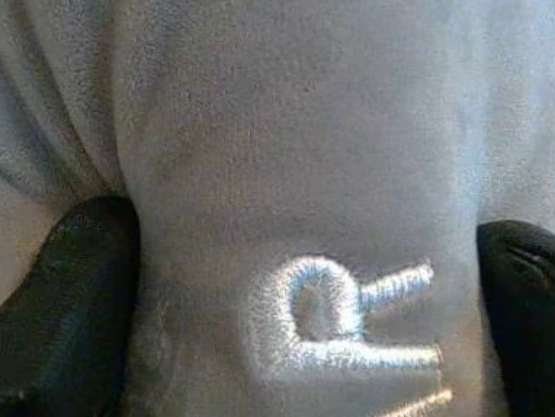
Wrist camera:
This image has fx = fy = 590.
range the surface at (66,105) to the surface at (7,362): 0.04 meters
estimated depth of the surface at (7,362): 0.06 meters
the surface at (275,212) depth: 0.07 meters
the surface at (66,105) depth value: 0.09 meters
the surface at (413,310) distance from viewpoint: 0.08 meters
